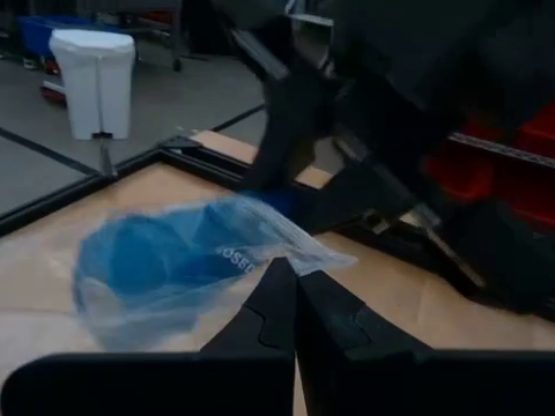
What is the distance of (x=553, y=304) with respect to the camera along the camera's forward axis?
486 mm

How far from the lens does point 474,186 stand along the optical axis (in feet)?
5.73

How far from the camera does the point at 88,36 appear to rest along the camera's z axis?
207.6 cm

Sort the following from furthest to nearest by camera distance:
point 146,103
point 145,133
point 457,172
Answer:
point 146,103 → point 145,133 → point 457,172

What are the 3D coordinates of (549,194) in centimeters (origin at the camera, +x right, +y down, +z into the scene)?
(117.9, -5.7, 167.2)

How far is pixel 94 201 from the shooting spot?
0.53 m

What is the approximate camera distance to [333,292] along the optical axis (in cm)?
8.1

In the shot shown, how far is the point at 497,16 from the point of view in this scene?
11.0 centimetres

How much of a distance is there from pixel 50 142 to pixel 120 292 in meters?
2.49

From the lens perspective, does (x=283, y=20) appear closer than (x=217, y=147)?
Yes

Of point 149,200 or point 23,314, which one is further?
point 149,200

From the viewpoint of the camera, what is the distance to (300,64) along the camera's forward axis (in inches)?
6.94

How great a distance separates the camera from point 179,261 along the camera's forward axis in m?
0.12

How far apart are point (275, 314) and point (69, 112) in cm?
260.0

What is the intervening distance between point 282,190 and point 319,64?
6.1cm

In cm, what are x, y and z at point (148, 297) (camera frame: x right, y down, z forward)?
(-4.2, 2.9, 11.9)

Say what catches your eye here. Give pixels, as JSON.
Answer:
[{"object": "clear crinkly plastic packet", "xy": [175, 272]}]

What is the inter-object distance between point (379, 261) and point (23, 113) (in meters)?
2.77
